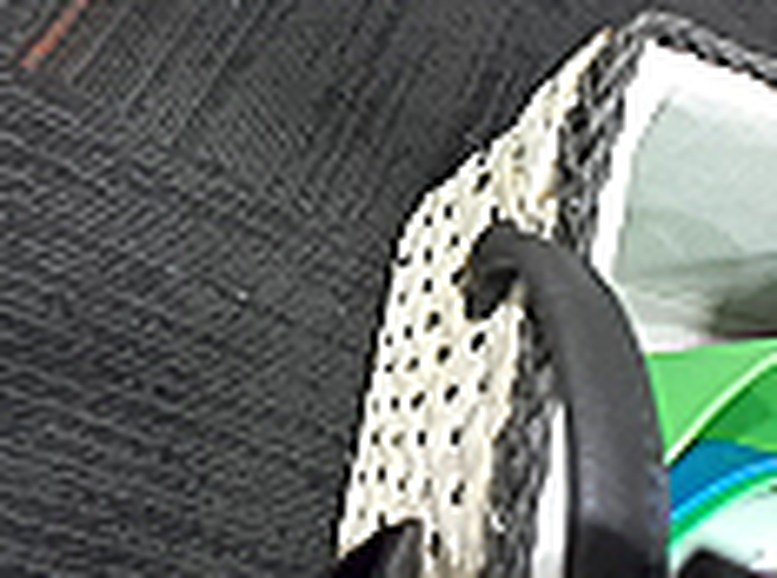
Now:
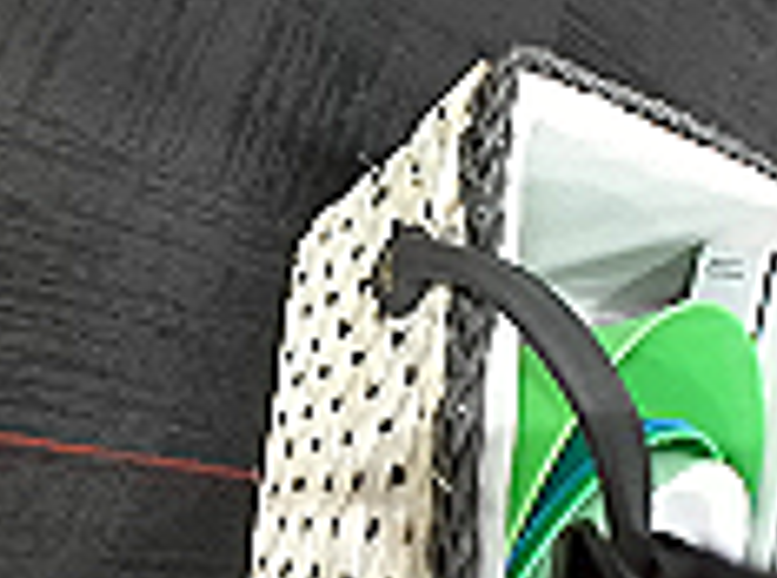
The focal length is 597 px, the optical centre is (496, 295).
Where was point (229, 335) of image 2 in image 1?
hidden
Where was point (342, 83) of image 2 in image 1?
hidden
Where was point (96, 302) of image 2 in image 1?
[229, 427]
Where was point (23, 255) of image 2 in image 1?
[140, 350]
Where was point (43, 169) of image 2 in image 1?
[189, 230]
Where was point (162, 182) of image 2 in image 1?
[338, 258]
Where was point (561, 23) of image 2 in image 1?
out of view
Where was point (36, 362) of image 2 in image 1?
[130, 520]
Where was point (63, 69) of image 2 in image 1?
[234, 101]
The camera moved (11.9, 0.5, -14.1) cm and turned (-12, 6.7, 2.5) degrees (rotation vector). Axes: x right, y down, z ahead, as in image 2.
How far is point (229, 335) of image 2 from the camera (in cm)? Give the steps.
Match in image 1: hidden, so can't triangulate
Depth ≈ 43.0 cm
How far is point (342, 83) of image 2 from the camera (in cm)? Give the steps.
Match in image 1: hidden, so can't triangulate
Depth ≈ 48.6 cm
